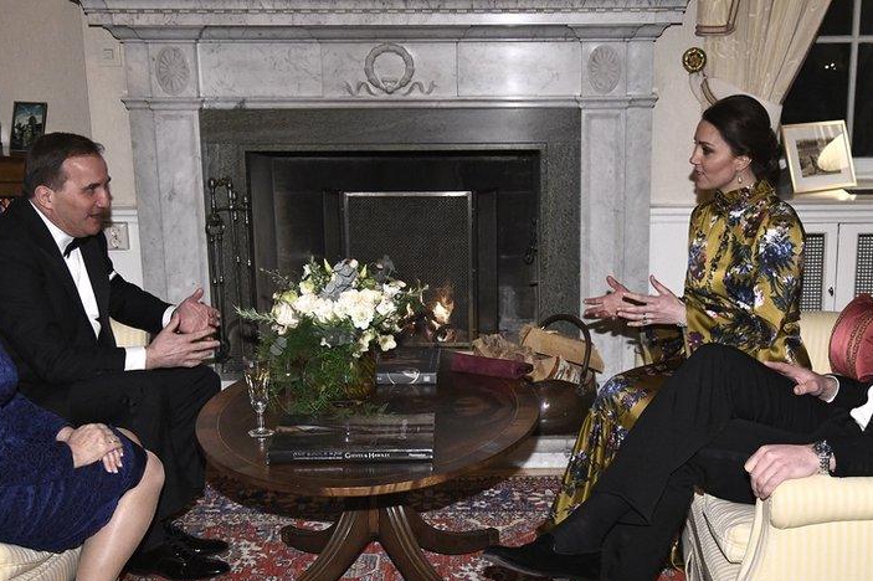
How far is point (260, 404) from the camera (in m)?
2.457
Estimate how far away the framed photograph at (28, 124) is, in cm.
426.2
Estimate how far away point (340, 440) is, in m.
2.281
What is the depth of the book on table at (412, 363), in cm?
280.7
